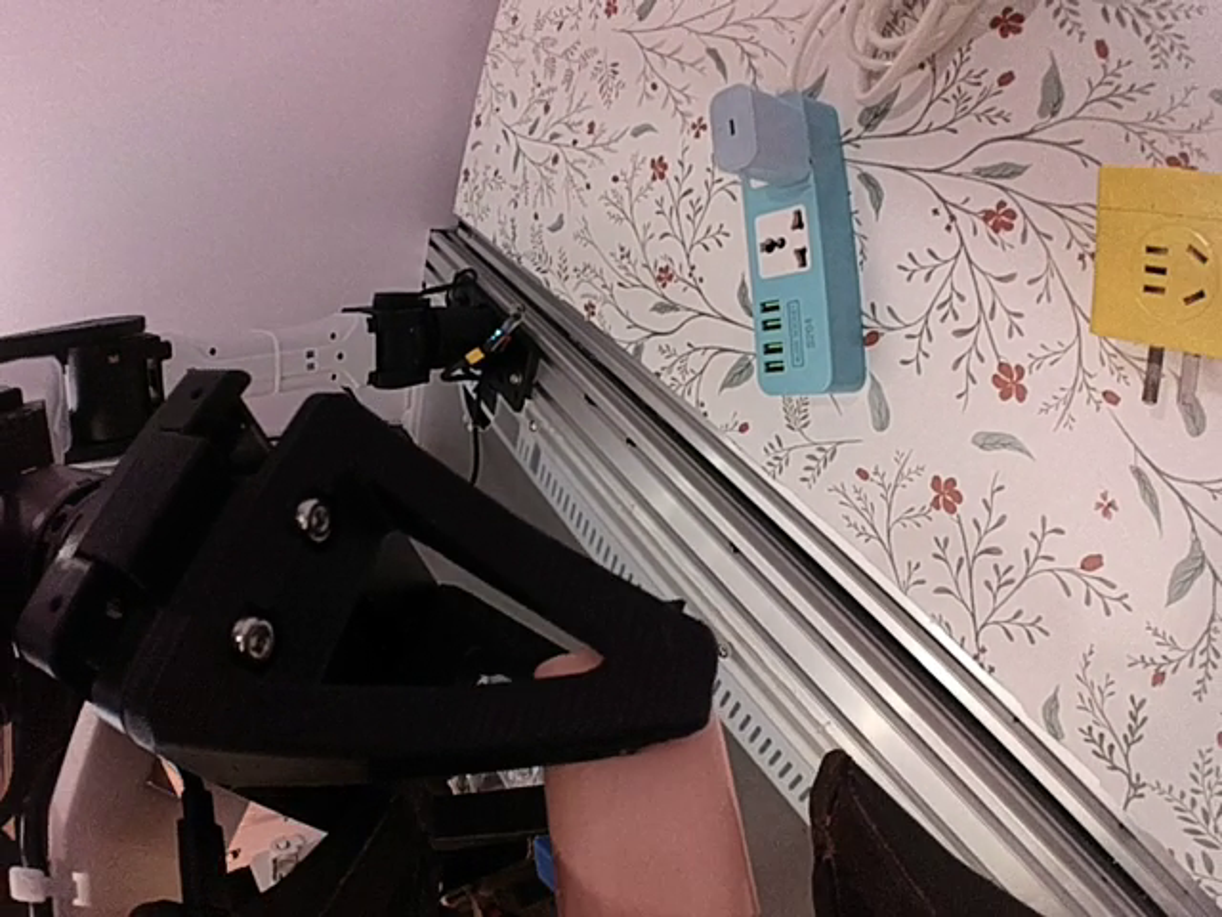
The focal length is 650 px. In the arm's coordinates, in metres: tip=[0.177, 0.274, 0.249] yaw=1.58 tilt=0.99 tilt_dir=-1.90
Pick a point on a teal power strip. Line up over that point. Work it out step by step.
Teal power strip: pixel (799, 220)
Spot straight below the gripper: (1079, 520)
Gap right in the picture ≈ -0.134 m
Gap up in the picture ≈ 0.133 m
Picture right, in the arm's axes = (cos(yaw), sin(yaw)) = (cos(1.58), sin(1.58)) = (-0.009, 1.000)
Picture up, in the arm's axes = (-sin(yaw), cos(yaw)) = (-1.000, -0.009)
Move = gap right × picture right + gap up × picture up = -0.134 × (-0.009, 1.000) + 0.133 × (-1.000, -0.009) = (-0.132, -0.135) m
New position = tip + move = (0.177, 0.274) + (-0.132, -0.135) = (0.045, 0.139) m
Distance to move = √((-0.132)² + (-0.135)²) = 0.189 m
Lined up already (within 0.02 m)? 0.189 ≥ 0.02, so no
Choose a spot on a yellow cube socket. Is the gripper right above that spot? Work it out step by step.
Yellow cube socket: pixel (1159, 214)
Spot straight below the gripper: (1079, 520)
Gap right in the picture ≈ 0.042 m
Gap up in the picture ≈ 0.115 m
Picture right, in the arm's axes = (cos(yaw), sin(yaw)) = (cos(1.58), sin(1.58)) = (-0.009, 1.000)
Picture up, in the arm's axes = (-sin(yaw), cos(yaw)) = (-1.000, -0.009)
Move = gap right × picture right + gap up × picture up = 0.042 × (-0.009, 1.000) + 0.115 × (-1.000, -0.009) = (-0.115, 0.041) m
New position = tip + move = (0.177, 0.274) + (-0.115, 0.041) = (0.062, 0.315) m
Distance to move = √((-0.115)² + 0.041²) = 0.122 m
Lined up (within 0.02 m)? 0.122 ≥ 0.02, so no
